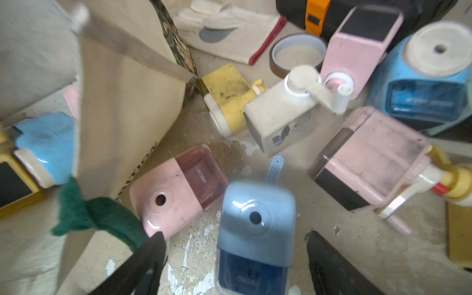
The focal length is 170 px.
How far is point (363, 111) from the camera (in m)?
0.157
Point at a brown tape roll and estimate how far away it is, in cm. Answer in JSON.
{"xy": [297, 39], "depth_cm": 28.6}
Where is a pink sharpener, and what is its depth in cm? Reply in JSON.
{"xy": [177, 191], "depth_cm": 13.8}
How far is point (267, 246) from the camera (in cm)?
11.0
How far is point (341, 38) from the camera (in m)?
0.178
